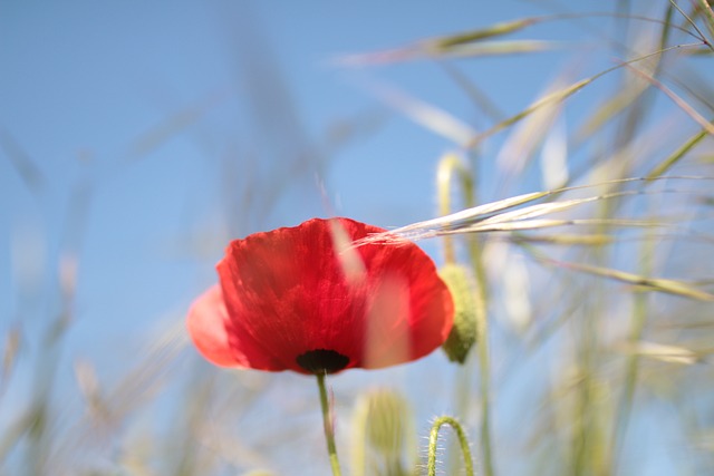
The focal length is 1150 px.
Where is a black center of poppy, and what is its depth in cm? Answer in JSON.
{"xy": [322, 361], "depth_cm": 24.7}
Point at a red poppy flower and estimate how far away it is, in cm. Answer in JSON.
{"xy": [321, 301], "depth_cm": 23.6}
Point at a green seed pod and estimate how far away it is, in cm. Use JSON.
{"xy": [461, 312], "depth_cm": 26.4}
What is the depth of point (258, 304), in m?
0.238
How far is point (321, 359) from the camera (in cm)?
24.7
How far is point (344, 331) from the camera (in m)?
0.239
